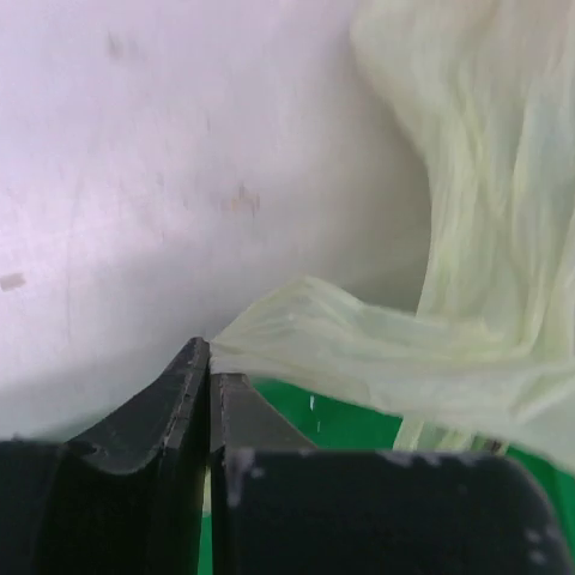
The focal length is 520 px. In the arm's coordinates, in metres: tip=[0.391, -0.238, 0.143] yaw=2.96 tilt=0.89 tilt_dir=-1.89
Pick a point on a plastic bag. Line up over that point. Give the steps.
Plastic bag: pixel (564, 98)
Spot straight below the gripper: (181, 323)
Gap right in the picture ≈ 0.177 m
Gap up in the picture ≈ 0.110 m
Picture right, in the arm's axes = (cos(yaw), sin(yaw)) = (cos(2.96), sin(2.96)) = (-0.984, 0.181)
Picture up, in the arm's axes = (-sin(yaw), cos(yaw)) = (-0.181, -0.984)
Move = gap right * picture right + gap up * picture up = 0.177 * (-0.984, 0.181) + 0.110 * (-0.181, -0.984) = (-0.194, -0.076) m
Target = tip + move = (0.391, -0.238) + (-0.194, -0.076) = (0.197, -0.314) m
Length of the move = sqrt((-0.194)^2 + (-0.076)^2) = 0.208 m
Already lined up (within 0.02 m)? 0.208 >= 0.02, so no
